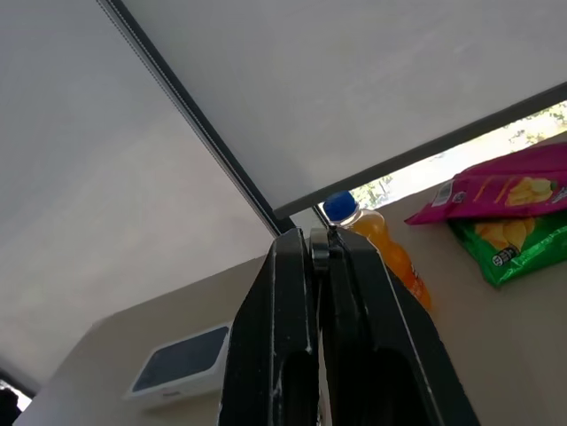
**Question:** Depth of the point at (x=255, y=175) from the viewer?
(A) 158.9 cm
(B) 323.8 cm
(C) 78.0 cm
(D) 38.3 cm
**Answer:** C

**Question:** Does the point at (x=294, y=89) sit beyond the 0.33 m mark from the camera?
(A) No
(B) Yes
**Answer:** B

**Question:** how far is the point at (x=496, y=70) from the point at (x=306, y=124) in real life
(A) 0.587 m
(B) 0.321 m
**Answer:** B

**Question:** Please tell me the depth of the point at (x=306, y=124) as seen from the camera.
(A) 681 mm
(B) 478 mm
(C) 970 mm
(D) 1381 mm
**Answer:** A

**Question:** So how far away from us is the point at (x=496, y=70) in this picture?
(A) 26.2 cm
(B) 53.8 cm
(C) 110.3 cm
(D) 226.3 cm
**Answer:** B

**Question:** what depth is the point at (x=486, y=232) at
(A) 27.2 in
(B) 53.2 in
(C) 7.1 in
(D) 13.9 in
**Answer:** D

